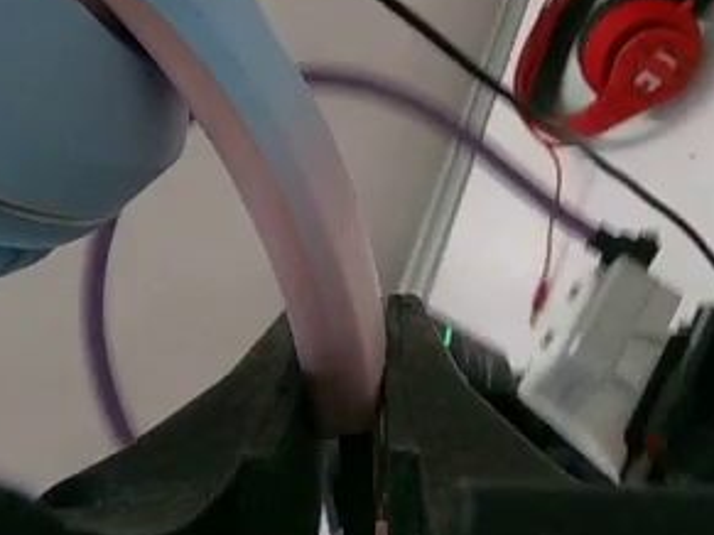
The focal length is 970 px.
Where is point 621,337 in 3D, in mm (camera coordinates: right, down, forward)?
(82, 21, 296)

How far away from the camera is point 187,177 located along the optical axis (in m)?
0.85

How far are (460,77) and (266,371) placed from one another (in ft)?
2.90

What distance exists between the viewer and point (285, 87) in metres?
0.10

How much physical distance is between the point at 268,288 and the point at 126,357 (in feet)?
0.46

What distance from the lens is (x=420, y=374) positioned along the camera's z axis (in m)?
0.11

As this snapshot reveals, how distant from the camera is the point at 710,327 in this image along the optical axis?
1.099 feet

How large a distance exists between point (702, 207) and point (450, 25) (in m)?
0.39

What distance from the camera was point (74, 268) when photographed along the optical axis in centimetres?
81.2

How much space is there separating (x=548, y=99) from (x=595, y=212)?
11.0 cm

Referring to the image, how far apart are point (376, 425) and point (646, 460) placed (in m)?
0.23

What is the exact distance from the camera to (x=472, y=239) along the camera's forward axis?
85.2 centimetres

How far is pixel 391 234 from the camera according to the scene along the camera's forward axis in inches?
37.40

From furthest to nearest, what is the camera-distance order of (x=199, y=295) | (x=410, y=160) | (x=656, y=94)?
(x=410, y=160)
(x=199, y=295)
(x=656, y=94)

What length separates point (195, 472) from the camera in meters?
0.08

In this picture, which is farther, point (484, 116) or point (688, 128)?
point (484, 116)

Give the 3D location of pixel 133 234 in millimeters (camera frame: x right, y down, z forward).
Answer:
(-190, -29, 832)

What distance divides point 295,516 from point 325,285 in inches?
1.01

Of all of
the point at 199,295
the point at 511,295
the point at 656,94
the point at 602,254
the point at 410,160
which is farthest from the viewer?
the point at 410,160

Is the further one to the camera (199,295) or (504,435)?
(199,295)

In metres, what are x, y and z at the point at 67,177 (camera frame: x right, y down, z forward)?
(-0.027, -0.009, 0.092)

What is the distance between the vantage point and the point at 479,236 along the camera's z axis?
33.18 inches

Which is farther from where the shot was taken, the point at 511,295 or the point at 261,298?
the point at 261,298
